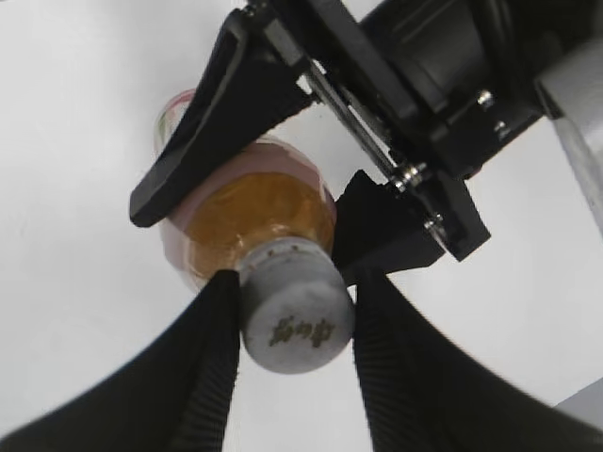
Report the depth value at point (x=498, y=366). Roughly 46.0 centimetres
the depth at point (x=98, y=296)? Roughly 31.8 centimetres
From the camera's point of view, is point (x=385, y=82) or point (x=53, y=265) farther away? Point (x=53, y=265)
Give me the depth of point (x=20, y=14). Roughly 26.0 centimetres
From this vantage point, how far off is point (x=443, y=136)? Roughly 12.6 centimetres
